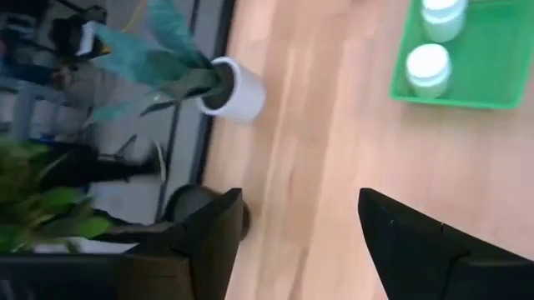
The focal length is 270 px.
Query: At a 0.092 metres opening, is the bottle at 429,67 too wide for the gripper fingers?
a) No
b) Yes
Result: a
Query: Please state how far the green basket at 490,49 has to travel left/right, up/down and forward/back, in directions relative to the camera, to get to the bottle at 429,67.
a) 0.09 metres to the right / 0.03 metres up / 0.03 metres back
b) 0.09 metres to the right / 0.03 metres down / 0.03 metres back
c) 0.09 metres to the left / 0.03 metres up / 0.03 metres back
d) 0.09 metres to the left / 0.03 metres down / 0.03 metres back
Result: d
